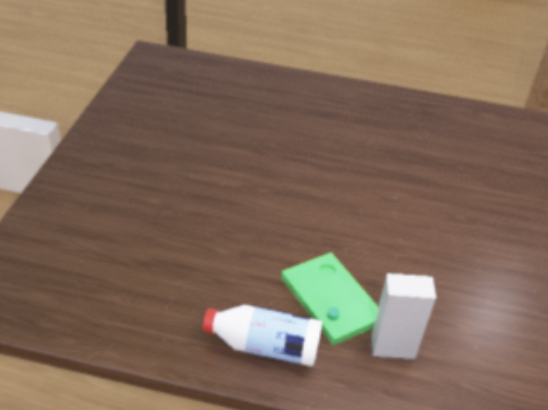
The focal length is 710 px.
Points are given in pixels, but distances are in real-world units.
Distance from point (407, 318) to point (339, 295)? 5 in
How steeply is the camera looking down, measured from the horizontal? 41 deg
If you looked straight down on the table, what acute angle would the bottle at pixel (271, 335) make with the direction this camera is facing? 81 deg
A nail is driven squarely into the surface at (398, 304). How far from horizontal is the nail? 1 deg
